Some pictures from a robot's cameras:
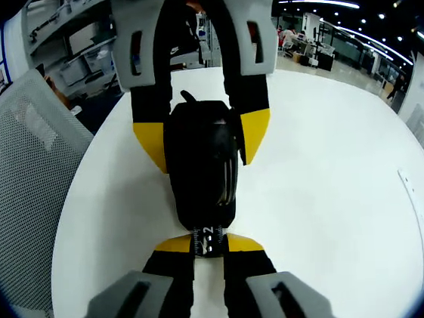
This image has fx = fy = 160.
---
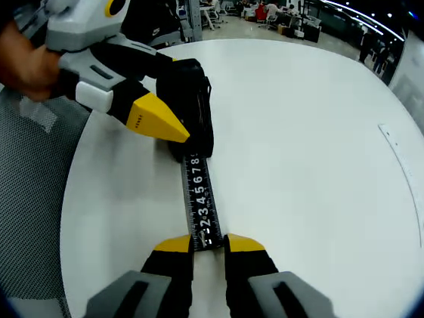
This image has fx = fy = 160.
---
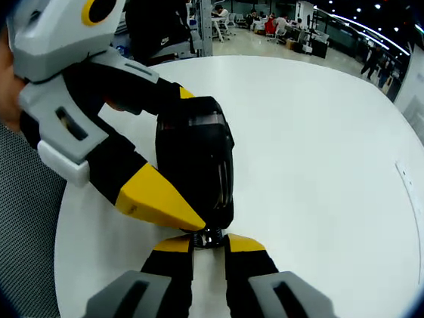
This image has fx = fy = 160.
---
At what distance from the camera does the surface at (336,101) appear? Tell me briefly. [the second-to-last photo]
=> Roughly 22.4 centimeters.
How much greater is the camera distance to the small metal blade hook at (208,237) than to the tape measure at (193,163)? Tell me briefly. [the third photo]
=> Close to 2.8 centimeters.
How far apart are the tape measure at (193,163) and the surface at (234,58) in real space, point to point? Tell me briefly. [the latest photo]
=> Looks like 42.1 centimeters.
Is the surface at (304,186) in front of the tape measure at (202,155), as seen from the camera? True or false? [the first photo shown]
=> False.
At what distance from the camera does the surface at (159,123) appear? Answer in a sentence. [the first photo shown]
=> I'd say 9.3 centimeters.
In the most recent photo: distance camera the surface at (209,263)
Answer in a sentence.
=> That's 10.9 centimeters.
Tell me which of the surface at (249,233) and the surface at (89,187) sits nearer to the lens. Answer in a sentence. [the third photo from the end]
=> The surface at (249,233) sits closer.
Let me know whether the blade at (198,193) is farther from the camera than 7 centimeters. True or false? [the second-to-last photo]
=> True.
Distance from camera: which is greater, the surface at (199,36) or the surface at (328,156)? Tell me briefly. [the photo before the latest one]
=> Probably the surface at (199,36).
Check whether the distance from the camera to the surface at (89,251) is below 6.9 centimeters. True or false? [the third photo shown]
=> False.
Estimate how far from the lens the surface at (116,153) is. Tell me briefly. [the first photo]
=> About 19.7 centimeters from the camera.
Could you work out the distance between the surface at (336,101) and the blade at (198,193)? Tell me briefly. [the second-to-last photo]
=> Around 30.4 centimeters.
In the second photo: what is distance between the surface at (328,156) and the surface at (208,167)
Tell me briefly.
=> Around 15.0 centimeters.
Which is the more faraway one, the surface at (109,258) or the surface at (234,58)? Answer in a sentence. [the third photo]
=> The surface at (234,58) lies farther out.
